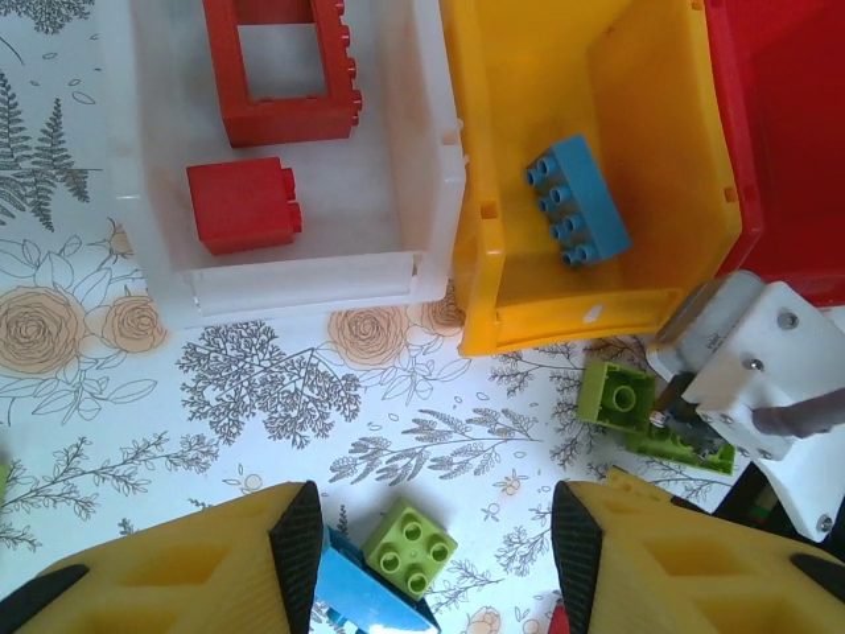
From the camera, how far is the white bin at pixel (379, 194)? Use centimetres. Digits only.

26.2

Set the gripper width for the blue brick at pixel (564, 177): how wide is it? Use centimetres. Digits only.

3.3

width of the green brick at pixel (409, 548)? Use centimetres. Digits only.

3.4

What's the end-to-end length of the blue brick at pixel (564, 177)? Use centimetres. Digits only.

6.2

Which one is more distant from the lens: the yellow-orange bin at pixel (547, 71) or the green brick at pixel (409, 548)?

yellow-orange bin

